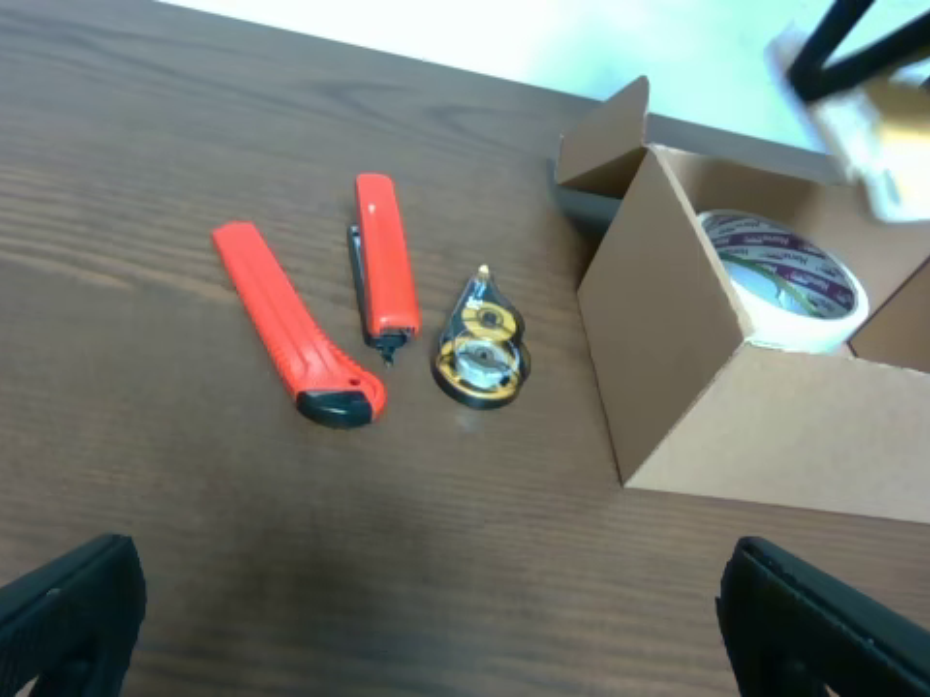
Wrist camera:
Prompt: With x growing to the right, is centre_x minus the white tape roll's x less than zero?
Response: Yes

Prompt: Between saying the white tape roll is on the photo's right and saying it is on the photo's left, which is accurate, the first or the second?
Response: The first

